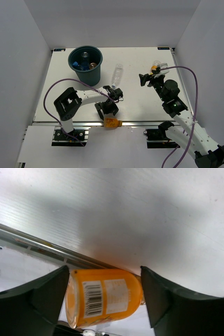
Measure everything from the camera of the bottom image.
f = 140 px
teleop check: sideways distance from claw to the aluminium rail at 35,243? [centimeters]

8.7 centimeters to the left.

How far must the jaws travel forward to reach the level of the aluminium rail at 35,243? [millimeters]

34 millimeters.

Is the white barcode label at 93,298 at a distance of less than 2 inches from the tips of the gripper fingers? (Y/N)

Y.

